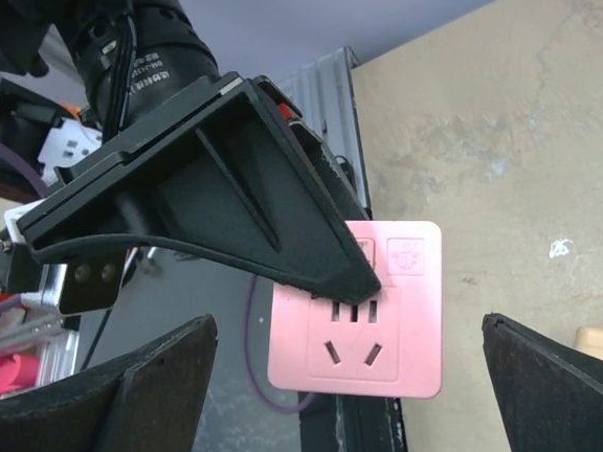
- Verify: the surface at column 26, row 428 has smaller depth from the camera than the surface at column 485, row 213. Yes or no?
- yes
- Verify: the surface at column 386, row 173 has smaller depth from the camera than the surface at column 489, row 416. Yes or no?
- no
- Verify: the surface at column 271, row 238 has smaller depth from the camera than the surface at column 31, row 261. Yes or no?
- yes
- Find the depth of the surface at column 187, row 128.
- 0.151 metres
